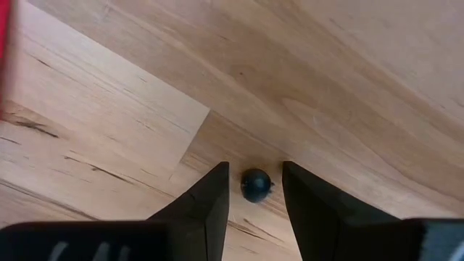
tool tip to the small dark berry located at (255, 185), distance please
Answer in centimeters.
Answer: 0.7 cm
